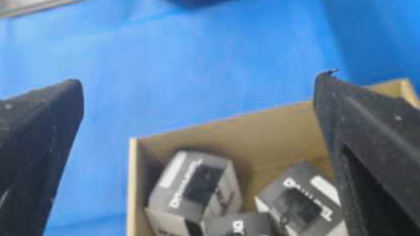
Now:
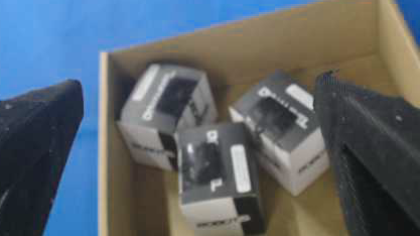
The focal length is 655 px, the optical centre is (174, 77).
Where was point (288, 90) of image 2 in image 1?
[313, 181]
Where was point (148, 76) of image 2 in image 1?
[175, 163]
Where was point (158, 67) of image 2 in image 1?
[185, 154]
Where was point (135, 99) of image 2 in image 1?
[163, 186]
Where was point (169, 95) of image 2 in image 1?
[196, 182]
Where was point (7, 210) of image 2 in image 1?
on the gripper
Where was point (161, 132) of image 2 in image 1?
[188, 220]
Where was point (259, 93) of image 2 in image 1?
[284, 184]
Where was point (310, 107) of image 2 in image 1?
[334, 199]
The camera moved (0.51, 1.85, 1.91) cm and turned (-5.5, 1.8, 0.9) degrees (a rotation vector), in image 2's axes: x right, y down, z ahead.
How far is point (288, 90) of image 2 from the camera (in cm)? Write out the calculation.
In image 1: (313, 181)
Lens distortion: small
Without the rotation = (313, 181) rotated by (5.5, -1.8, -0.9) degrees = (291, 115)
Shift in y = 115 - 90 = 25 px
Pixels from centre = 115 - 77 = 38 px
Depth = (focal length * move down - pixels from centre * move ahead) / shift = (655 * 1.85 - 38 * 1.91) / 25 = (1211.75 - 72.58) / 25 = 1139.17 / 25 = 45.6 cm
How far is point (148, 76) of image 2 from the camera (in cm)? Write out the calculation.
In image 1: (175, 163)
Lens distortion: small
Without the rotation = (175, 163) rotated by (5.5, -1.8, -0.9) degrees = (155, 100)
Shift in y = 100 - 76 = 24 px
Pixels from centre = 100 - 77 = 23 px
Depth = (focal length * move down - pixels from centre * move ahead) / shift = (655 * 1.85 - 23 * 1.91) / 24 = (1211.75 - 43.93) / 24 = 1167.82 / 24 = 48.7 cm
